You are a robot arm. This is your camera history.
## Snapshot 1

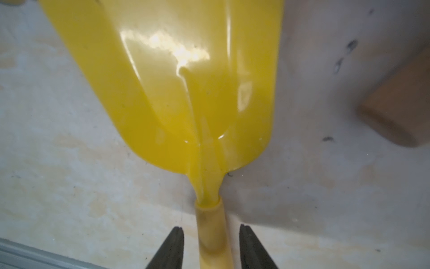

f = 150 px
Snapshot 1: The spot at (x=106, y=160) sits 100 millimetres from the camera.
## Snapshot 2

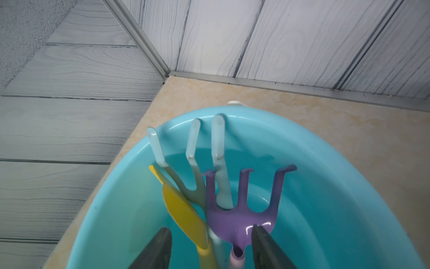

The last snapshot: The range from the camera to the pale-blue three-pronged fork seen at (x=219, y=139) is 117 millimetres.
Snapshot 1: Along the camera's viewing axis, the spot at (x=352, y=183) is 80 millimetres out.
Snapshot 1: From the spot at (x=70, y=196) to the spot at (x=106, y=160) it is 57 millimetres.
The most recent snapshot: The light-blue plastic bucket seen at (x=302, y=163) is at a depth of 107 millimetres.
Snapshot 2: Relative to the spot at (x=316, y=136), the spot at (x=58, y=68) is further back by 237 millimetres.
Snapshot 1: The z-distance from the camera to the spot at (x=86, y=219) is 130 millimetres.
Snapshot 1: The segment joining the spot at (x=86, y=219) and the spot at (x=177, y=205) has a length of 89 millimetres.
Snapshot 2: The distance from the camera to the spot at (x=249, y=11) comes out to 266 millimetres.
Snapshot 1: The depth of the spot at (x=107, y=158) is 99 millimetres.
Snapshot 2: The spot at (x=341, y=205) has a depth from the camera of 92 millimetres.
